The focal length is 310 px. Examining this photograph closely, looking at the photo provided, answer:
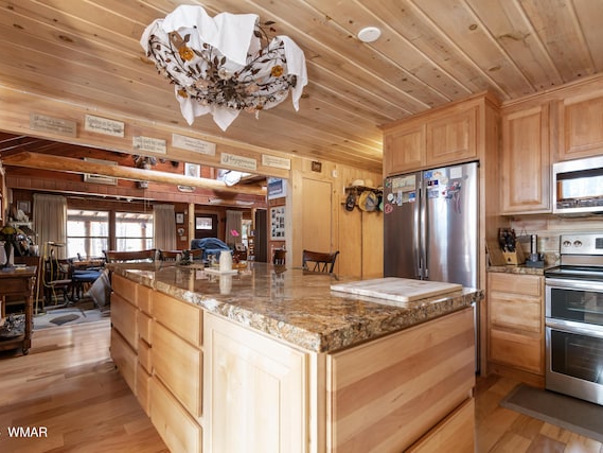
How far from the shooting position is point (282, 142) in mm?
3796

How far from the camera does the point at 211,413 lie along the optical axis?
109 cm

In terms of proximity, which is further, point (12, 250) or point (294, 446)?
point (12, 250)

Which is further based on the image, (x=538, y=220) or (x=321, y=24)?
(x=538, y=220)

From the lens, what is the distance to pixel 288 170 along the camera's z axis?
13.9ft

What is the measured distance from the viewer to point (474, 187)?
8.26 feet

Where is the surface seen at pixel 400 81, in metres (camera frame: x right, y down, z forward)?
(0.74, -1.09, 2.35)

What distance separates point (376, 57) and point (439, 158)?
1.18m

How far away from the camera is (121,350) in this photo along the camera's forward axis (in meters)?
2.21

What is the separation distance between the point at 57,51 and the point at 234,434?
2.41 metres

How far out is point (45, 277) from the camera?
5467mm

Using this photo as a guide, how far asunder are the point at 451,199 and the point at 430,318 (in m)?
1.92

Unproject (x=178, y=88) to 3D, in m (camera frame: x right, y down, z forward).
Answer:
(-0.69, -0.78, 1.75)

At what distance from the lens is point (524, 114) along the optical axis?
264 cm

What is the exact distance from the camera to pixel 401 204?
301 cm

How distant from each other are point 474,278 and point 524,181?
93 cm

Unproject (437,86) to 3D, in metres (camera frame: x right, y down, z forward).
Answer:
(1.06, -1.09, 2.44)

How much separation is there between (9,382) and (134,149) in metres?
2.11

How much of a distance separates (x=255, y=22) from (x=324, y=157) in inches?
120

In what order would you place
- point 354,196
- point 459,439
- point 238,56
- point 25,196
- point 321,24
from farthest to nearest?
point 25,196, point 354,196, point 321,24, point 238,56, point 459,439

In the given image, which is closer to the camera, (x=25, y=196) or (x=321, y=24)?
(x=321, y=24)

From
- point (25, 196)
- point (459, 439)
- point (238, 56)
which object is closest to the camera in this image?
point (459, 439)

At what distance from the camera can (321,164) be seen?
4.59m
